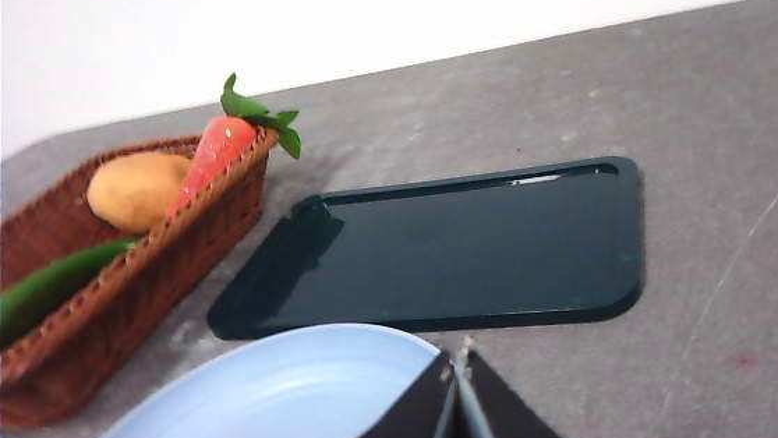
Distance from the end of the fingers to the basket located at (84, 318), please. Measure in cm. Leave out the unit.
27.8
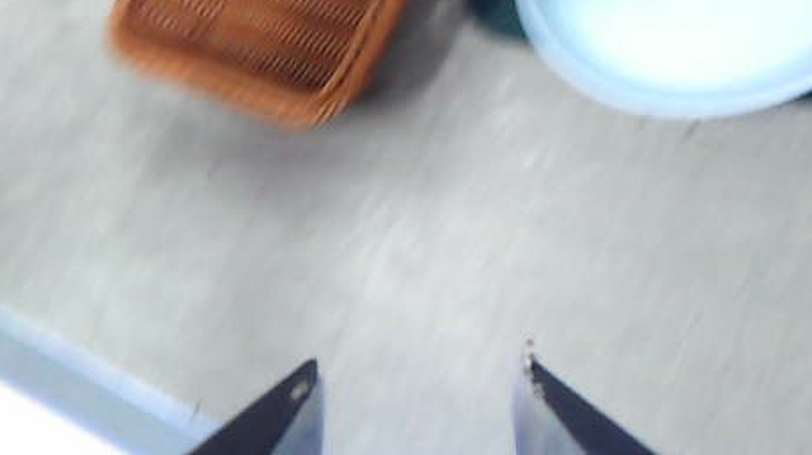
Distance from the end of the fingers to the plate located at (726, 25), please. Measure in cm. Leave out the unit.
34.7
